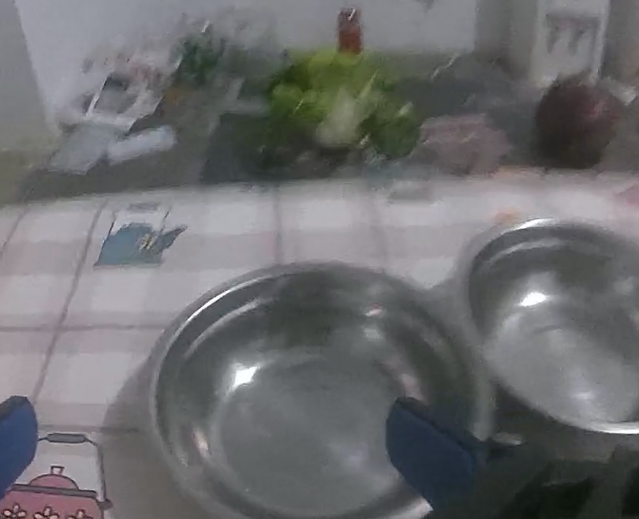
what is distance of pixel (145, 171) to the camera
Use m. 1.38 meters
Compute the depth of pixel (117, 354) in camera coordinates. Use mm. 341 millimeters
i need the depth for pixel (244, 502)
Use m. 0.26 meters
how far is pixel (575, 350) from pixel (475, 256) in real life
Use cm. 9 centimeters
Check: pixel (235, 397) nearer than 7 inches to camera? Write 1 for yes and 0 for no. 0
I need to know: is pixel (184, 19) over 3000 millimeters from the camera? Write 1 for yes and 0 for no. 0
